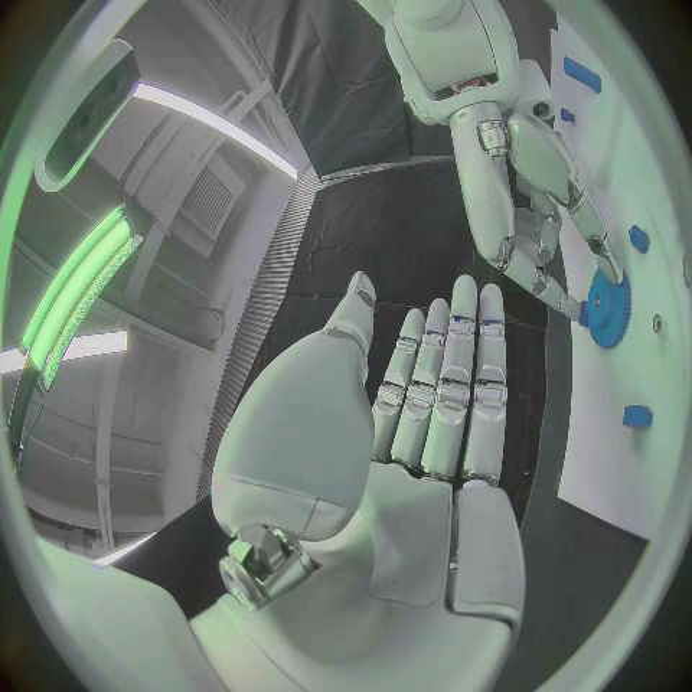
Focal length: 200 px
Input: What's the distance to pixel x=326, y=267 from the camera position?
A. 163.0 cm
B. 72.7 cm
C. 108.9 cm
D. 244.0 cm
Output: C
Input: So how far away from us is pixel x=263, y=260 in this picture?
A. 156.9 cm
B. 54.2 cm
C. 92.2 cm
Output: A
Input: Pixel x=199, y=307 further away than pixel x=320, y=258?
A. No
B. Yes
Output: B
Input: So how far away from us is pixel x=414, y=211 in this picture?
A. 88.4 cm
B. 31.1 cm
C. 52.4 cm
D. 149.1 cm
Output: A
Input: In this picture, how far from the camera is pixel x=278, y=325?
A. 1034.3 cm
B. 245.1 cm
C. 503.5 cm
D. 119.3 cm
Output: D
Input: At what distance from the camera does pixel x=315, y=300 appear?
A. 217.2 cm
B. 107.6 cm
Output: B
